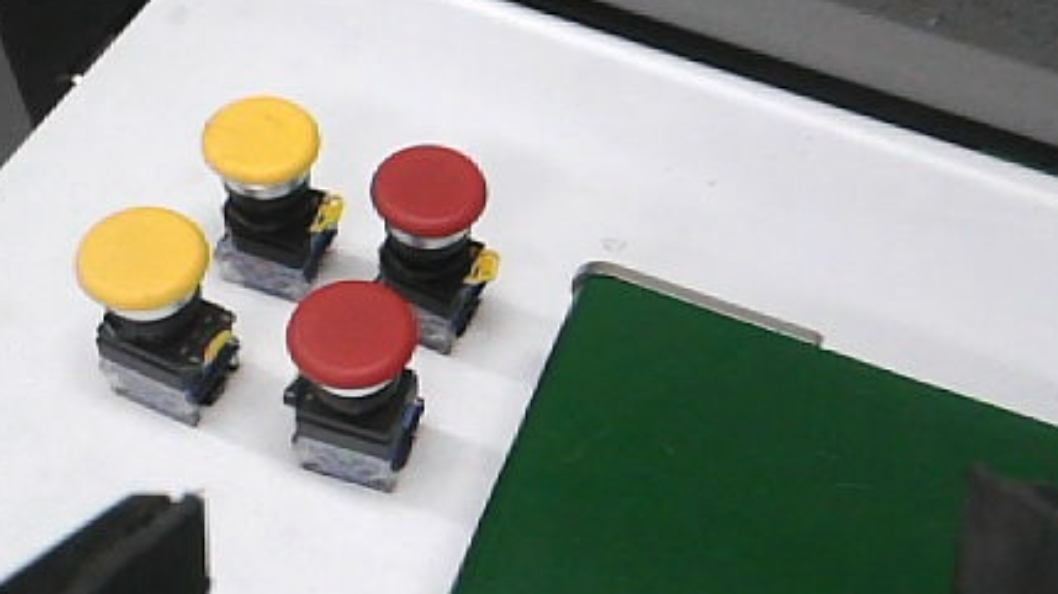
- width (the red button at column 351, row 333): 3.8cm.
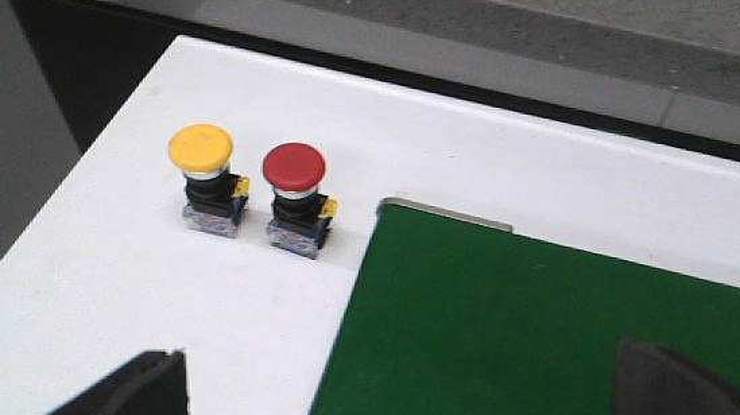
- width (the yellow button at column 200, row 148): 3.7cm.
